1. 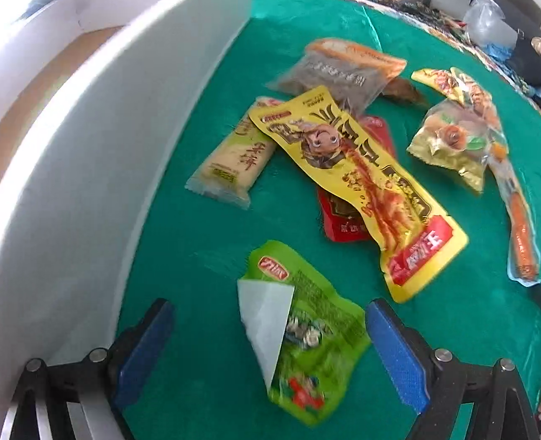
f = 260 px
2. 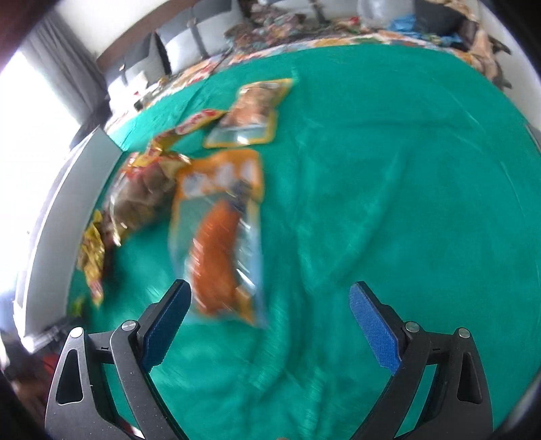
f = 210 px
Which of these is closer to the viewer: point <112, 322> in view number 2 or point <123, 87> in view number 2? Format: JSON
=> {"result": "point <112, 322> in view number 2"}
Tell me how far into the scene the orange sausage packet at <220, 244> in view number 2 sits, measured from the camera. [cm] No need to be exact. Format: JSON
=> {"result_cm": 15}
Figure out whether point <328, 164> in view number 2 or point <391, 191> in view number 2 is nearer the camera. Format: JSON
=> {"result": "point <391, 191> in view number 2"}
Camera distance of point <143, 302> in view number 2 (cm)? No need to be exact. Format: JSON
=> {"result_cm": 17}
